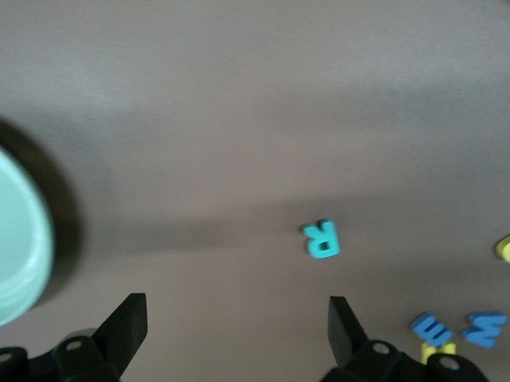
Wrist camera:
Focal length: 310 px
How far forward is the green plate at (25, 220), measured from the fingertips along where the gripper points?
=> 3.9 in.
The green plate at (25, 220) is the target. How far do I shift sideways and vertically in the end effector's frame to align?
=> 7.4 in left, 1.2 in up.
